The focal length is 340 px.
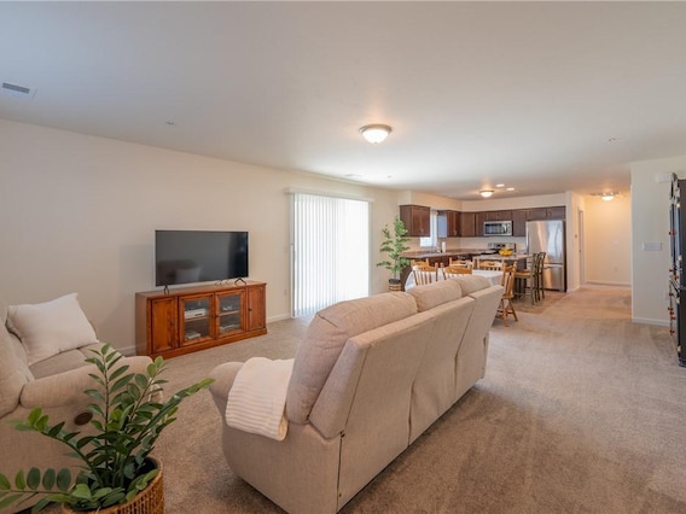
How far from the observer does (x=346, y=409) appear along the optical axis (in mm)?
1400

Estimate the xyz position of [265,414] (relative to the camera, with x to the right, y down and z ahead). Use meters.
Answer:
(-0.34, 0.68, 1.48)

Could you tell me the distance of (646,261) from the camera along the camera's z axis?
4.95 meters

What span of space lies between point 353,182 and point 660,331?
5184 mm

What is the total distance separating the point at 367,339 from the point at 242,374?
27.7 inches

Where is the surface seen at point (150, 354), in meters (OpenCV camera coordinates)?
(-2.04, 1.03, 3.65)

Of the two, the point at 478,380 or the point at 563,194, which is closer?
the point at 478,380

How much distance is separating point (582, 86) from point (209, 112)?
3.02m

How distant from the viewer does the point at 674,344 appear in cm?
394

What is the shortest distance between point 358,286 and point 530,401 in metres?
4.41

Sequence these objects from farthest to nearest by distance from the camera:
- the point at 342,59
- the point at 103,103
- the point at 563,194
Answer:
the point at 563,194 → the point at 103,103 → the point at 342,59

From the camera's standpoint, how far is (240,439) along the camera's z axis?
1.72 m

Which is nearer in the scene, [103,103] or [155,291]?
[103,103]

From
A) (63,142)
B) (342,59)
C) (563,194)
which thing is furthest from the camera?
(563,194)

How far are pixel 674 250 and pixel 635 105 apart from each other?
193 cm

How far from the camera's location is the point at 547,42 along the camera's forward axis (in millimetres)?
1974

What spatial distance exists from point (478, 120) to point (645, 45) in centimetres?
132

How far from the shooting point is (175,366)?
11.7 ft

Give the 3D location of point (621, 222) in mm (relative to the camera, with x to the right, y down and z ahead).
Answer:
(7188, -887, 8651)

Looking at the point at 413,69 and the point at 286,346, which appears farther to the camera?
the point at 286,346

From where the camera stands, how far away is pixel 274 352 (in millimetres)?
3931

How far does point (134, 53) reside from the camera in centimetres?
211

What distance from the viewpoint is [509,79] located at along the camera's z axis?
94.7 inches
